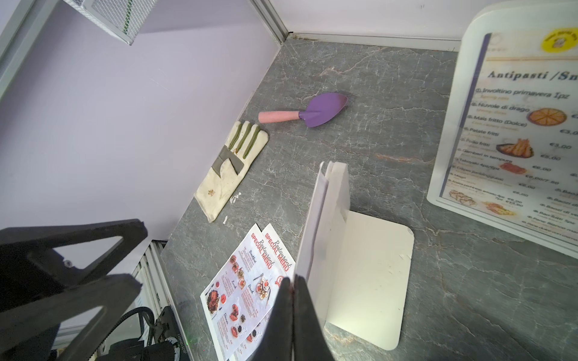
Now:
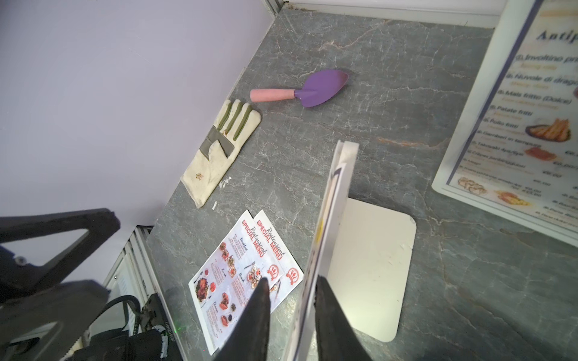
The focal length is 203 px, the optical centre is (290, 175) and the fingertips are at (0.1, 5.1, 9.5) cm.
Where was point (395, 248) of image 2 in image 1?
[394, 258]
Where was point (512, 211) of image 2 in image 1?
[501, 220]
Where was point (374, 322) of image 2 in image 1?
[377, 330]
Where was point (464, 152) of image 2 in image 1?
[450, 167]
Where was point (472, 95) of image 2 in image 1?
[447, 119]
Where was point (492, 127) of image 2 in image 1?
[468, 146]
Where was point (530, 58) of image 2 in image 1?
[486, 91]
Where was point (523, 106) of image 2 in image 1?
[490, 128]
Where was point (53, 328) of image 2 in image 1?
[99, 312]
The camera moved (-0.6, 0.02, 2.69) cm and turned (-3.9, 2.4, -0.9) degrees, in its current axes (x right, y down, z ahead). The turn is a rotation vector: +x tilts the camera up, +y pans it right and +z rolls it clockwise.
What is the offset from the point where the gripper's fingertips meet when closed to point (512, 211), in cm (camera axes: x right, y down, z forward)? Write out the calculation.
In image 1: (501, 220)
Lens distortion: small
Corrected for the turn = (501, 220) rotated by (3.9, -2.4, 0.9) degrees = (481, 207)
Disparity in x = 481 - 512 = -31 px
Pixels from centre = 481 - 290 = 191 px
Depth = (focal length * move right - pixels from centre * move ahead) / disparity = (203 * (-0.6) - 191 * 2.69) / (-31) = (-121.8 - 513.79) / (-31) = -635.59 / (-31) = 20.5 cm
Right of the camera ≈ 22.5 cm
Down from the camera ≈ 3.4 cm
From the fingertips = (right, down, depth) - fingertips = (22.5, 3.4, 20.5) - (0.1, 5.1, 9.5) = (22.4, -1.7, 11.0) cm
Would the fingertips close on that exact spot? no
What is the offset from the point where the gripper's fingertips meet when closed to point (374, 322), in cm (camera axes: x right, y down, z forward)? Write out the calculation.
In image 1: (377, 330)
Lens distortion: small
Corrected for the turn = (377, 330) rotated by (3.9, -2.4, 0.9) degrees = (361, 308)
Disparity in y = 308 - 322 = -14 px
Pixels from centre = 308 - 175 = 133 px
Depth = (focal length * move down - pixels from centre * move ahead) / disparity = (203 * 0.02 - 133 * 2.69) / (-14) = (4.06 - 357.77) / (-14) = -353.71 / (-14) = 25.3 cm
Right of the camera ≈ 10.5 cm
Down from the camera ≈ 17.1 cm
From the fingertips = (right, down, depth) - fingertips = (10.5, 17.1, 25.3) - (0.1, 5.1, 9.5) = (10.4, 12.0, 15.8) cm
Would the fingertips close on that exact spot? no
